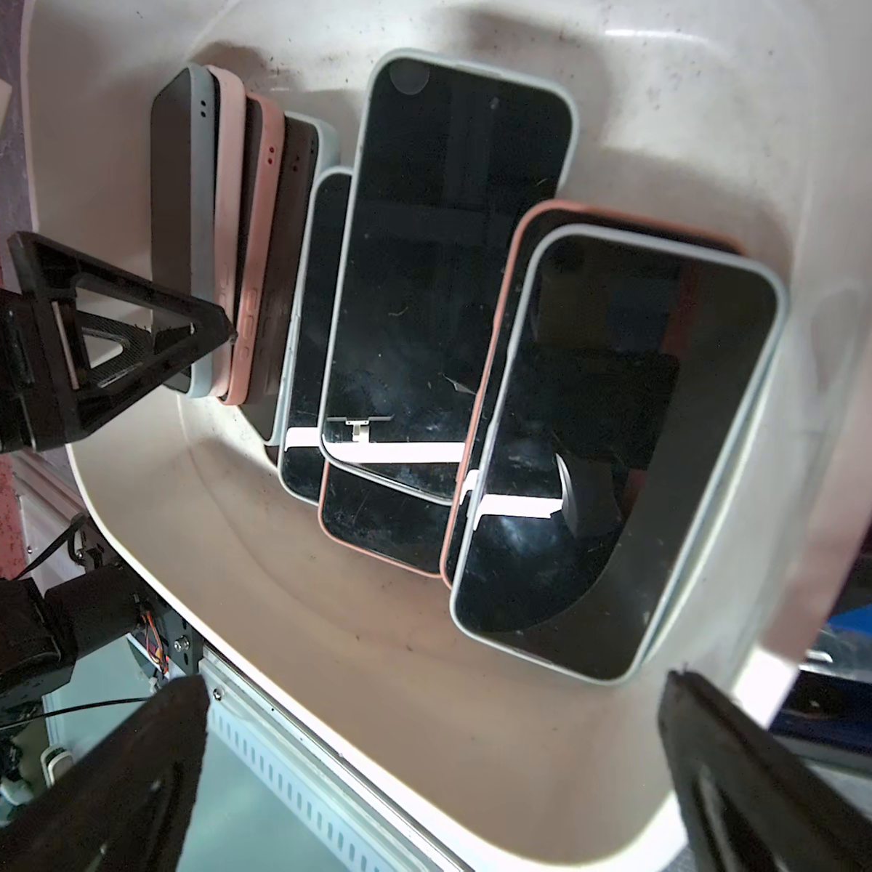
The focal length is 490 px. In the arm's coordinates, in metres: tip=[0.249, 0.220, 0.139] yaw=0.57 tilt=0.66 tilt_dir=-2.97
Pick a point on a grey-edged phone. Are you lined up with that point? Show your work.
Grey-edged phone: at (615, 444)
Going straight down, the gripper lands at: (593, 525)
Error right in the picture ≈ 0.004 m
Error up in the picture ≈ 0.029 m
Picture right, in the arm's axes = (cos(yaw), sin(yaw)) = (cos(0.57), sin(0.57)) = (0.842, 0.540)
Picture up, in the arm's axes = (-sin(yaw), cos(yaw)) = (-0.540, 0.842)
Move = error right × picture right + error up × picture up = 0.004 × (0.842, 0.540) + 0.029 × (-0.540, 0.842) = (-0.012, 0.027) m
Goal = tip + move = (0.249, 0.220) + (-0.012, 0.027) = (0.237, 0.247) m
Length of the move = √((-0.012)² + 0.027²) = 0.030 m
Lined up (within 0.02 m)? 0.030 ≥ 0.02, so no
